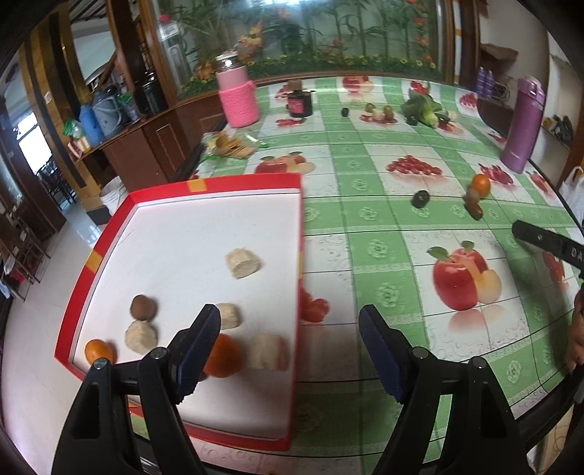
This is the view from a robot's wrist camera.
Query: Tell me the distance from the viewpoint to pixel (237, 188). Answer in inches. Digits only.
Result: 10.6
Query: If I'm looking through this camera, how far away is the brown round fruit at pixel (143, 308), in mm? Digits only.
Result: 164
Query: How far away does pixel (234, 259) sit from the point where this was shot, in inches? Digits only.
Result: 7.2
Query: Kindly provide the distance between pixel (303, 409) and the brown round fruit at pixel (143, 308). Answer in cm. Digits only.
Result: 15.5
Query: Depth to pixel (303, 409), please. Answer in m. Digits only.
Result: 0.130
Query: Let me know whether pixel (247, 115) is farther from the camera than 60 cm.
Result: No
